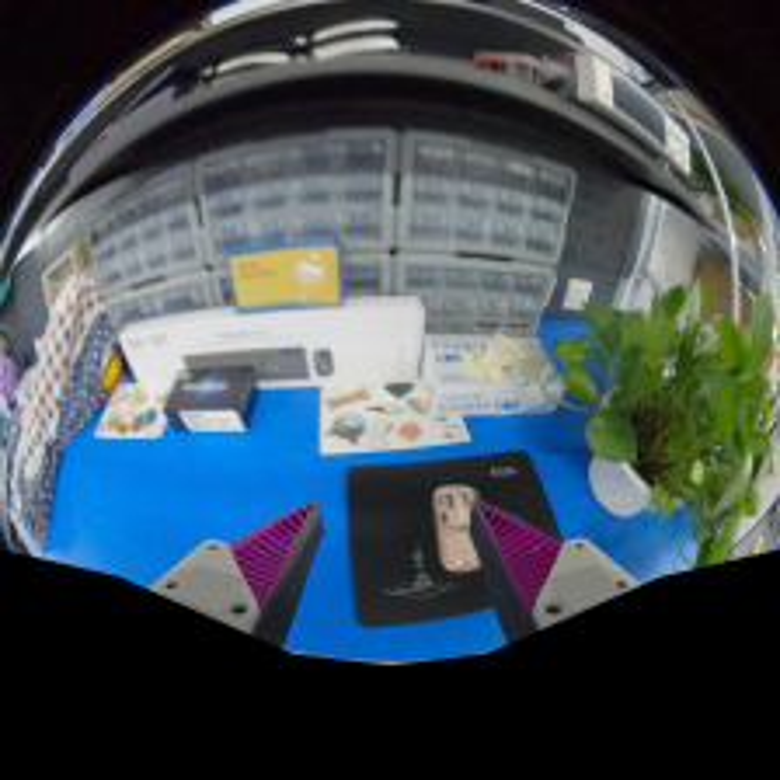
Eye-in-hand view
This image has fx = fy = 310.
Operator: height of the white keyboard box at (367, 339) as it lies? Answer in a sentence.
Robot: Its top is 14.1 cm up.
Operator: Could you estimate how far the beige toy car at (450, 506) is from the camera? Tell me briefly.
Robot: Roughly 33.1 cm from the viewpoint.
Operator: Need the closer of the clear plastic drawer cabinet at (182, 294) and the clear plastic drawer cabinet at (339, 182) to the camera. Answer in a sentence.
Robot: The clear plastic drawer cabinet at (339, 182) is nearer the lens.
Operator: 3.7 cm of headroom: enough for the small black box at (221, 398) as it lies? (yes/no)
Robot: No.
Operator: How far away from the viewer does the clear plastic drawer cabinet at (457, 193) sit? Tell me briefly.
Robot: Somewhere near 35.4 cm.
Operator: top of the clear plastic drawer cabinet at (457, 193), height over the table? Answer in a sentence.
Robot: Its top is 37.2 cm up.
